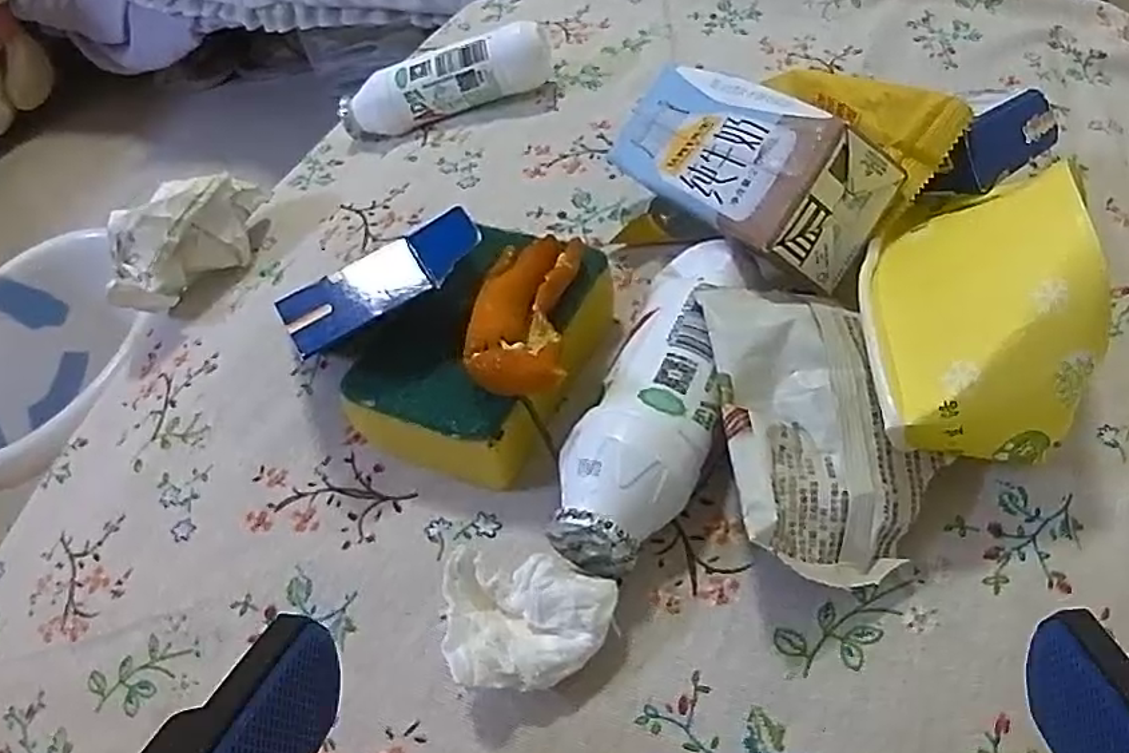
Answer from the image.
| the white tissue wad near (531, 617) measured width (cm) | 4 |
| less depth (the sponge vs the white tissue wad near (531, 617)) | white tissue wad |
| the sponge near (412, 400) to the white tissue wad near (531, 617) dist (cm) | 8 |
